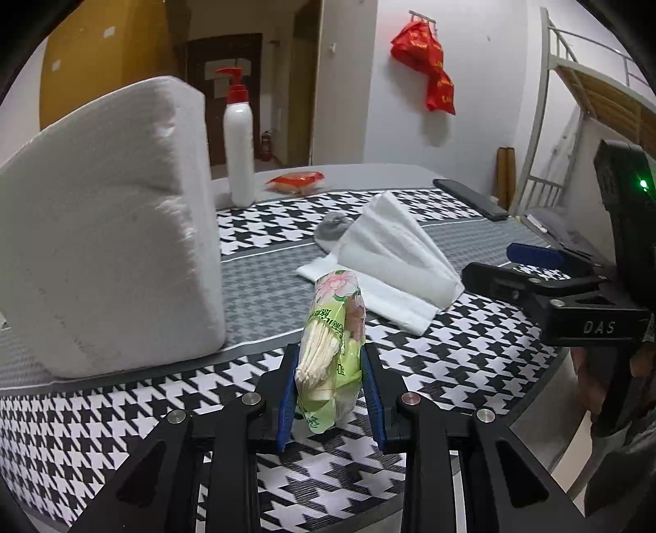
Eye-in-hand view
[request] Point column 297, row 339 from point column 441, row 272, distance, in m? Format: JSON
[reply] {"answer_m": 0.135}
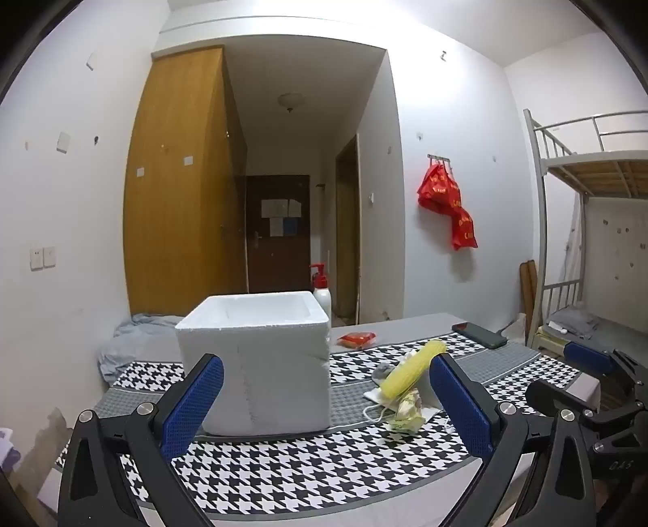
[request] Point column 216, row 125 from point column 508, row 166, distance, in m? Format: JSON
[reply] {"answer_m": 2.512}
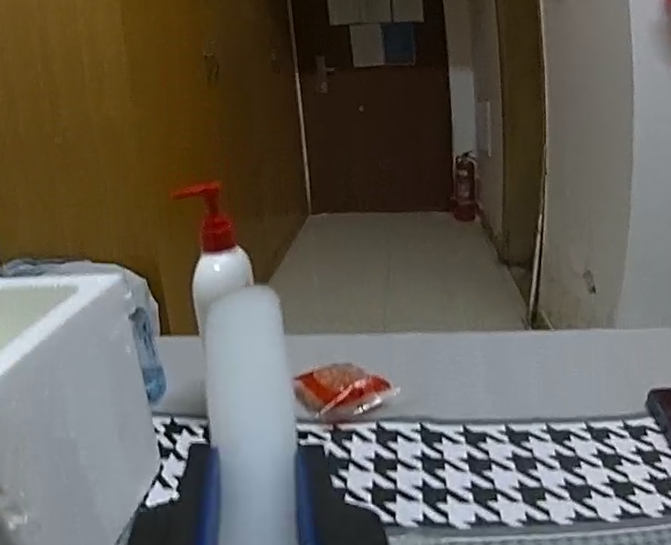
[request] Point column 450, row 104 from point column 285, row 379, distance, in m? Format: JSON
[reply] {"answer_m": 3.853}
